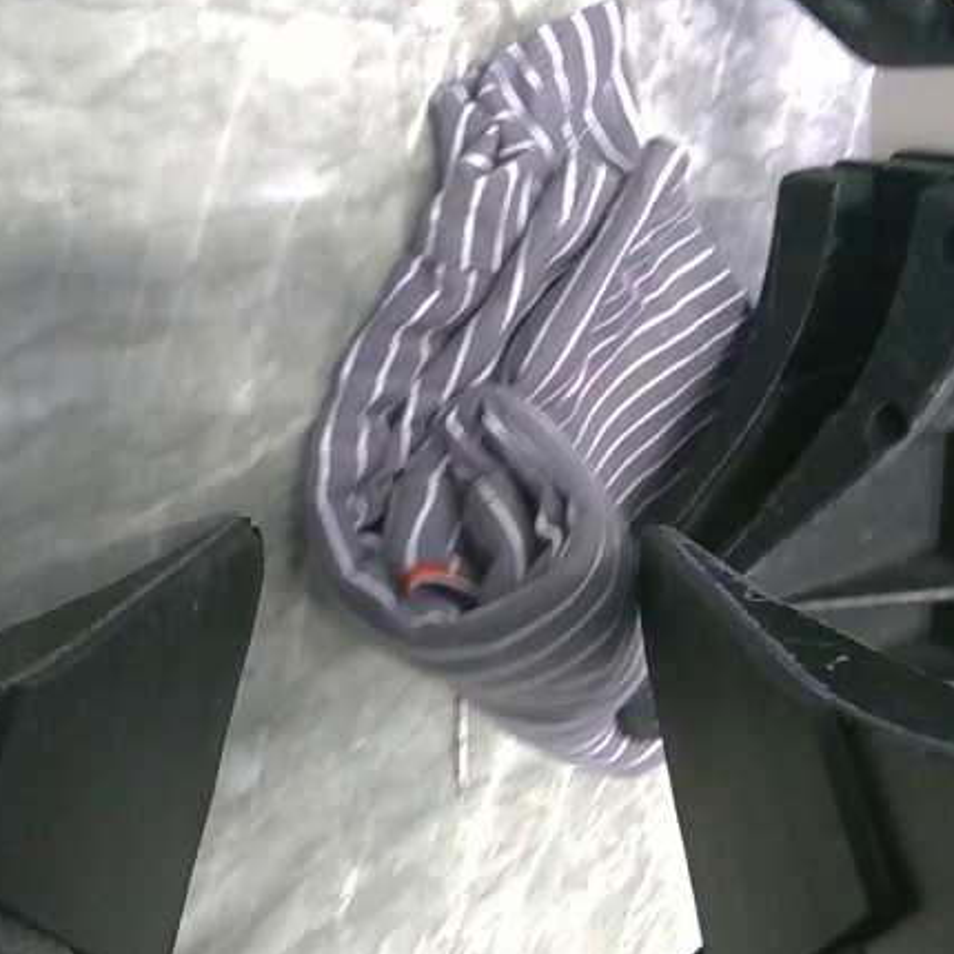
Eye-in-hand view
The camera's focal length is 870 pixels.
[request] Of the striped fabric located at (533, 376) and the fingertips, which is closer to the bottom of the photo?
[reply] the fingertips
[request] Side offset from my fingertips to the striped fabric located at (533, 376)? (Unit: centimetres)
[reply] right: 1.7 centimetres
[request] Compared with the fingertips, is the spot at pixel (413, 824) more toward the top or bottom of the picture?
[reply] bottom
